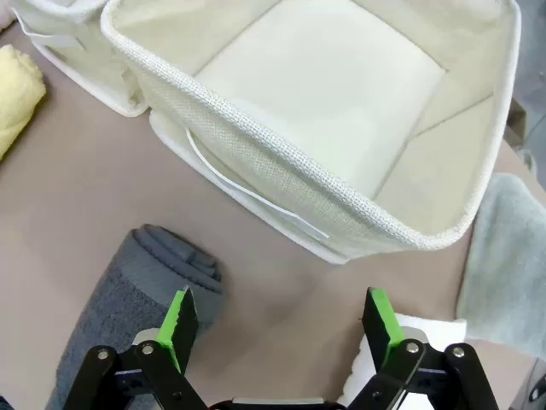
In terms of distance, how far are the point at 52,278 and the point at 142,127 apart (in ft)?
0.527

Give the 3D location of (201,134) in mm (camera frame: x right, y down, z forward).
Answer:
(-40, -42, 165)

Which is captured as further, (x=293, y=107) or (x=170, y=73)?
(x=293, y=107)

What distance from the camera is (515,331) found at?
18.2 centimetres

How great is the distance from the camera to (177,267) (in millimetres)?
178

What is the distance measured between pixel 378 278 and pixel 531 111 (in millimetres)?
1803

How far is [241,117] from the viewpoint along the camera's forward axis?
0.393ft

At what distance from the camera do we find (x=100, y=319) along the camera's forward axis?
166mm

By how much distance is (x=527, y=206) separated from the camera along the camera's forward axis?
0.229 meters

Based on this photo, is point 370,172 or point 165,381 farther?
point 370,172

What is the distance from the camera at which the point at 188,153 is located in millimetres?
246

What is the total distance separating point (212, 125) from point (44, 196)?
0.208 m

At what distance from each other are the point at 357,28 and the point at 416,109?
4.52 inches

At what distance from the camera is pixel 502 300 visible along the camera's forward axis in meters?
0.205

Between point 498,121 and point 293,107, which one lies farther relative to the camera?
point 293,107

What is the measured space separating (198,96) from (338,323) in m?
0.210

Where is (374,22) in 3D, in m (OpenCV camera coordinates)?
(0.118, -0.222, 0.304)

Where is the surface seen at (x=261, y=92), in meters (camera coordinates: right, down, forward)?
(-0.011, -0.109, 0.272)

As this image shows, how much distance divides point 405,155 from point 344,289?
0.133 metres

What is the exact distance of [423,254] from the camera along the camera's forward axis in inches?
10.60

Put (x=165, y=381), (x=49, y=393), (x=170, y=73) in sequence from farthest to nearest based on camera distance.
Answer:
(x=49, y=393)
(x=170, y=73)
(x=165, y=381)

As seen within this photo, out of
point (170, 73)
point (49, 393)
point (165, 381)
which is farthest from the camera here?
point (49, 393)

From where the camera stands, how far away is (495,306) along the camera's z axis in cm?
21.2
